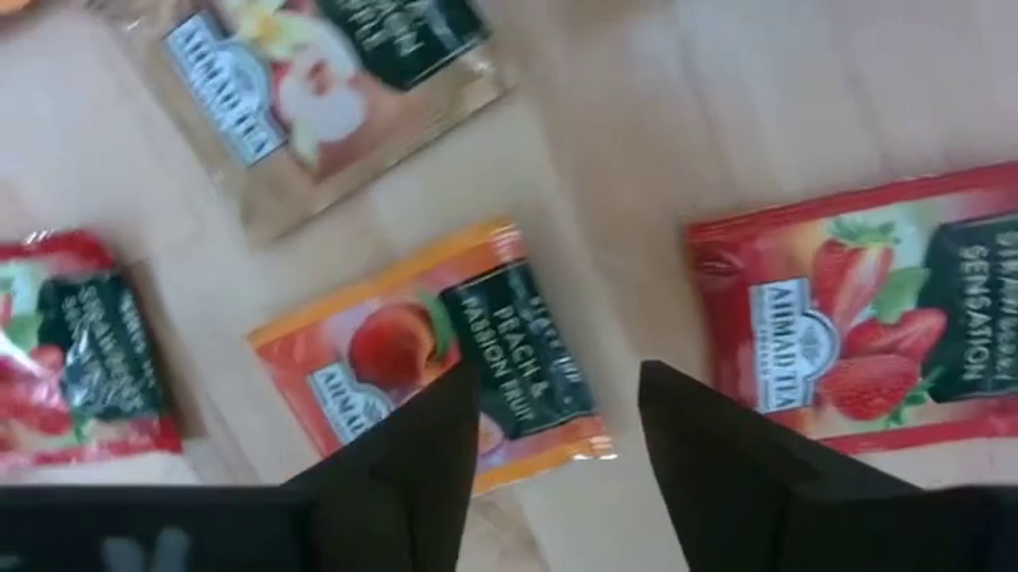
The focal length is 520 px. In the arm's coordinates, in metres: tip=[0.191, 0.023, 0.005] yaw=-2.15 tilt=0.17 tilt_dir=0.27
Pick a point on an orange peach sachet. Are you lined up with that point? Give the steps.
Orange peach sachet: at (512, 353)
Spot straight below the gripper: (564, 349)
Offset right in the image ≈ -0.012 m
Offset up in the image ≈ -0.002 m
Image right, in the arm's axes = (cos(yaw), sin(yaw)) = (cos(-2.15), sin(-2.15)) = (-0.547, -0.837)
Image up, in the arm's axes = (-sin(yaw), cos(yaw)) = (0.837, -0.547)
Move = offset right × image right + offset up × image up = -0.012 × (-0.547, -0.837) + (-0.002) × (0.837, -0.547) = (0.005, 0.011) m
New position = tip + move = (0.191, 0.023) + (0.005, 0.011) = (0.196, 0.034) m
Distance to move = √(0.005² + 0.011²) = 0.012 m
Lined up (within 0.02 m)? 0.012 < 0.02, so yes
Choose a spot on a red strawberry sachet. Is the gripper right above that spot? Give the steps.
Red strawberry sachet: at (861, 343)
Spot straight below the gripper: (564, 349)
Offset right in the image ≈ 0.066 m
Offset up in the image ≈ 0.005 m
Image right, in the arm's axes = (cos(yaw), sin(yaw)) = (cos(-2.15), sin(-2.15)) = (-0.547, -0.837)
Image up, in the arm's axes = (-sin(yaw), cos(yaw)) = (0.837, -0.547)
Move = offset right × image right + offset up × image up = 0.066 × (-0.547, -0.837) + 0.005 × (0.837, -0.547) = (-0.032, -0.058) m
New position = tip + move = (0.191, 0.023) + (-0.032, -0.058) = (0.159, -0.035) m
Distance to move = √((-0.032)² + (-0.058)²) = 0.066 m
Lined up (within 0.02 m)? 0.066 ≥ 0.02, so no
